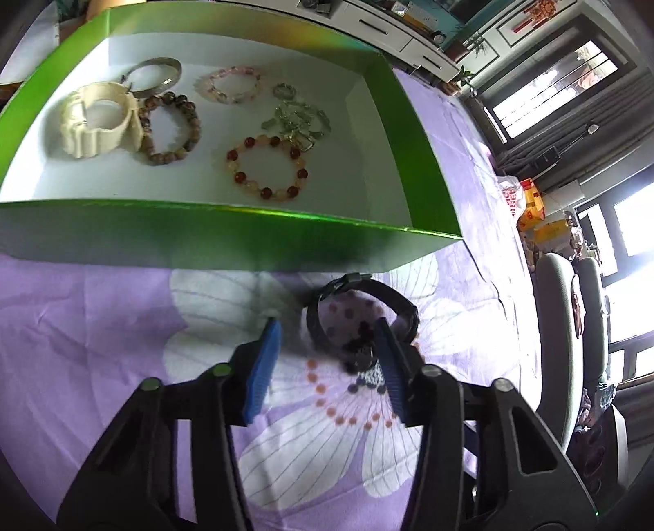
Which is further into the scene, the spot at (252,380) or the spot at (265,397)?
The spot at (265,397).
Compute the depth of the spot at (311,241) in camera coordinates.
10.2 cm.
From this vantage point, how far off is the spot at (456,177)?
30.9 cm.
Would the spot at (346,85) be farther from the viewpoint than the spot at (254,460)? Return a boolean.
True
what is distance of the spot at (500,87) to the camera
178.5 cm.
